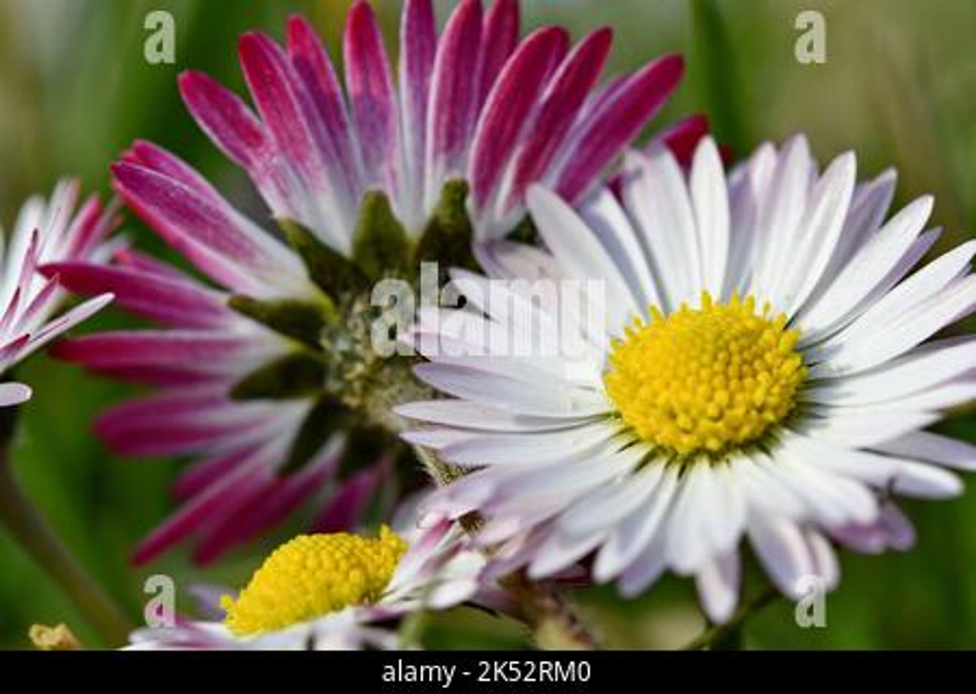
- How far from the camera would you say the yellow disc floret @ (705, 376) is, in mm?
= 90
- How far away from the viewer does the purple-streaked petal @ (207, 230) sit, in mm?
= 100
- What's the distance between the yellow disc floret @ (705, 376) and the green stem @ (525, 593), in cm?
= 1.2
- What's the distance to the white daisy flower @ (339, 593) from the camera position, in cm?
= 8.7
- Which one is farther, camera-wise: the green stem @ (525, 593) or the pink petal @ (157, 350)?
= pink petal
